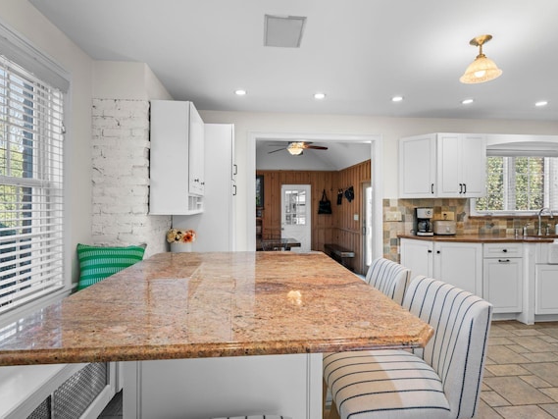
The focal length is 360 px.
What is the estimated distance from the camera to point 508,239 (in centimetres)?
394

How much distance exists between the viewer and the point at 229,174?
151 inches

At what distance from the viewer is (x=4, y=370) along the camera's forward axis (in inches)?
59.8

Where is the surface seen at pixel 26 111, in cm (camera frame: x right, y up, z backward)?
(-150, 59, -214)

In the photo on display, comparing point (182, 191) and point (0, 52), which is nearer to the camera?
point (0, 52)

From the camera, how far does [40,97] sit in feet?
7.09

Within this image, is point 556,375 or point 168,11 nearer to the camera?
point 168,11

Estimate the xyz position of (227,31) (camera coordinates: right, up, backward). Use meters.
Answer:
(-0.35, 1.18, -2.37)

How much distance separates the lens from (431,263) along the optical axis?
161 inches

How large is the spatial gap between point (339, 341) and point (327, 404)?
5.92ft

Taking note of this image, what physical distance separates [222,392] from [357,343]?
20.1 inches

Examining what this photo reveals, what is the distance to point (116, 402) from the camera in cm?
232

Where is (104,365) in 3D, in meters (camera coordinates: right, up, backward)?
(-1.11, -0.99, -2.28)

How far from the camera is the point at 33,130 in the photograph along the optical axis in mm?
2118

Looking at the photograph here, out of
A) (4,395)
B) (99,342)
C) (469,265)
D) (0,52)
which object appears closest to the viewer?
(99,342)

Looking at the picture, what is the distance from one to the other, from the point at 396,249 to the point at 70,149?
375 cm

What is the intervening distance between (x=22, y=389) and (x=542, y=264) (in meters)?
4.63

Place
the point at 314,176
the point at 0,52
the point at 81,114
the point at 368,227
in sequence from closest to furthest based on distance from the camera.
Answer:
the point at 0,52, the point at 81,114, the point at 368,227, the point at 314,176

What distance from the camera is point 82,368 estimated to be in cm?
194

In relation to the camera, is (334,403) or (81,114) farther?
(81,114)

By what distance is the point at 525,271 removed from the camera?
3.95m

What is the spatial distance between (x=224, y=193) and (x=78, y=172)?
151 centimetres

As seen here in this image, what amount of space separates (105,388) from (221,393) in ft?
5.18
